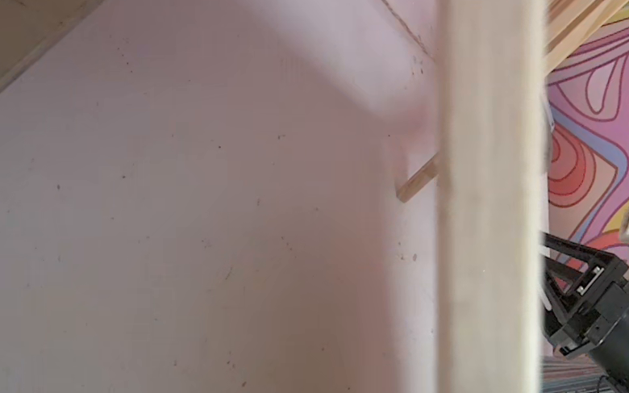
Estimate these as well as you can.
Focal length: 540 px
Point (37, 170) has a depth from the camera of 36.4 centimeters.
The z-distance from the camera to point (368, 114) is 54.6 centimeters.
Point (309, 81) appears at a camera distance of 50.3 centimeters.
Judging by eye, point (559, 284) is 41.1 centimeters from the camera.
In this image, the depth of point (7, 163) is roughly 35.6 centimeters.
As the crow flies, point (253, 216) to point (149, 277) is 8.9 centimeters.
In the real scene, point (309, 81) and point (559, 284) are separated by 27.2 centimeters, point to point.
